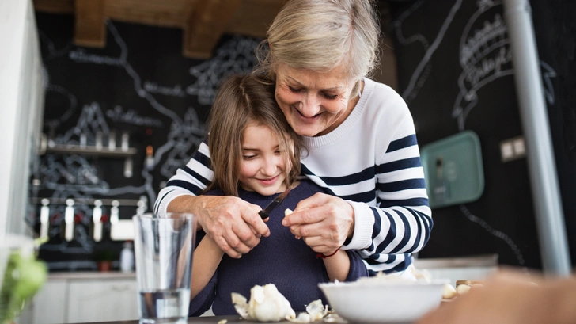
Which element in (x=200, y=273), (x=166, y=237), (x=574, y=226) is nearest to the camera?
(x=166, y=237)

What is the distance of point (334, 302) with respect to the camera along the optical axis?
55 cm

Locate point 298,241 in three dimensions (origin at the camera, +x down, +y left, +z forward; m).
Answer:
(0.15, -0.02, 0.97)

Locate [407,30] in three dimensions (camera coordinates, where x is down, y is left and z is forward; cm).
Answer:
(-97, -88, 380)

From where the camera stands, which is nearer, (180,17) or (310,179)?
(310,179)

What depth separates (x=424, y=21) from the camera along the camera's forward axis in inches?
141

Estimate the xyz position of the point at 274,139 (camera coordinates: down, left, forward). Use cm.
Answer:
(-5, 3, 101)

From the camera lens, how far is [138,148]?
13.4ft

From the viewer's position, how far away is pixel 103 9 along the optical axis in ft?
12.2

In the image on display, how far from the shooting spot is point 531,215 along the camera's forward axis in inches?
99.7

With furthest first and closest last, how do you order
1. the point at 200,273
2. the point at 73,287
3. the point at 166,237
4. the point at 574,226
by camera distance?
the point at 73,287 → the point at 574,226 → the point at 200,273 → the point at 166,237

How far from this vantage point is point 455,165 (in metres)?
3.09

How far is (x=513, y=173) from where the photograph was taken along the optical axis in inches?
104

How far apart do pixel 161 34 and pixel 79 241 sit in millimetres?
1817

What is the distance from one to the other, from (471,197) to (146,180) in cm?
242

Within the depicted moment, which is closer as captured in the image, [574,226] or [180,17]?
[574,226]

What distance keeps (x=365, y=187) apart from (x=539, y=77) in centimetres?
166

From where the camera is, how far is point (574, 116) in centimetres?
233

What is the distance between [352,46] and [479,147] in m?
2.06

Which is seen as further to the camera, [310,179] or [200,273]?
[310,179]

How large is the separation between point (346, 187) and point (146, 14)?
11.8 feet

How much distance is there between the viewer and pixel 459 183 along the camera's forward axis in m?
3.04

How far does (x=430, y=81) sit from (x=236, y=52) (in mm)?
1786
